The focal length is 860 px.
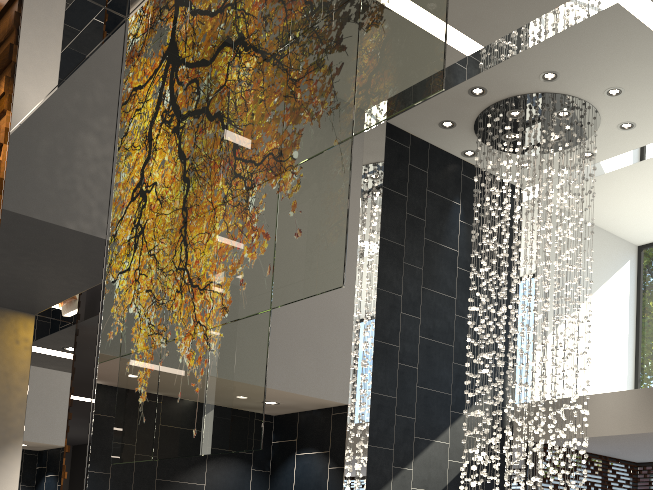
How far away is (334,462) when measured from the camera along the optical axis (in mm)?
8557

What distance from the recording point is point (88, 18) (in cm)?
271

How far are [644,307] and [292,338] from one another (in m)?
6.25

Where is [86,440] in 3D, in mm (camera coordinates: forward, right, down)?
(2357, -672, 533)

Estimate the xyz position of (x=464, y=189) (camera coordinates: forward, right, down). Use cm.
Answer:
(1052, 161, -61)

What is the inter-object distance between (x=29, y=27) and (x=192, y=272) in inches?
65.7

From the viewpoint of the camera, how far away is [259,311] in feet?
11.7

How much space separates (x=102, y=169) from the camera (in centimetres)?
261

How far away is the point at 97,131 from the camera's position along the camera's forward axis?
8.65 ft

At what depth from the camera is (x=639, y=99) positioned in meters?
9.17

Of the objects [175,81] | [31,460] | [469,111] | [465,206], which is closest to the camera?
[31,460]

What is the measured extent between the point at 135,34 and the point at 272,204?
2.04 meters

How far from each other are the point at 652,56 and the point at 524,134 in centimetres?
174

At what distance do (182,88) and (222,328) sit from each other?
4.67 feet

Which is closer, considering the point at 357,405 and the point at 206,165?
the point at 206,165

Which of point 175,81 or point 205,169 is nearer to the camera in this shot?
point 205,169

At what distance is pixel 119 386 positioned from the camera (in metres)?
4.43

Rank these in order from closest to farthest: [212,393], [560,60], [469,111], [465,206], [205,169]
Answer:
1. [212,393]
2. [205,169]
3. [560,60]
4. [469,111]
5. [465,206]

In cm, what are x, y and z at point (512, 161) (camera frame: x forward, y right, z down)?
(983, 201, -86)

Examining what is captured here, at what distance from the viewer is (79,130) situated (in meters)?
2.60

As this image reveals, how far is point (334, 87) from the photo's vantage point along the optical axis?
11.6 ft

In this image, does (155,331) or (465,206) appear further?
(465,206)

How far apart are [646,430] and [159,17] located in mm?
6779
